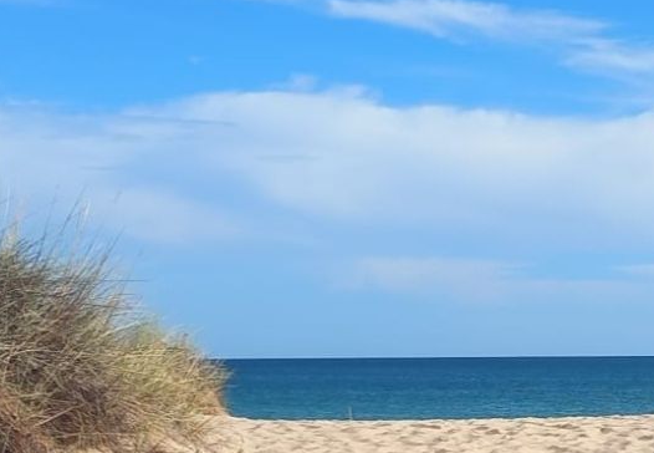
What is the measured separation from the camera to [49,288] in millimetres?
8810

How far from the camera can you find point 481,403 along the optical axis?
36.3 meters

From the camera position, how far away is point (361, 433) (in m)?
13.4

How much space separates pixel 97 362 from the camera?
8.87 m

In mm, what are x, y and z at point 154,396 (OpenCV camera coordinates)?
(-1287, 1280, 9542)

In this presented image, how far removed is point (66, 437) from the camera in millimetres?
8727

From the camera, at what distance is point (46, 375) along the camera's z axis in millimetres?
8528

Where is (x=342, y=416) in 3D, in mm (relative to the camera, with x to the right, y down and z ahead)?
(369, 4556, 30102)

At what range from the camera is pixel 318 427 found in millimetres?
14311

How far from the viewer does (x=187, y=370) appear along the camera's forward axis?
11320 mm

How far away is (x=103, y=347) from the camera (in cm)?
905

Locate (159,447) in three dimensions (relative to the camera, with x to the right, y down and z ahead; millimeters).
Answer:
(-1279, 1696, 9704)
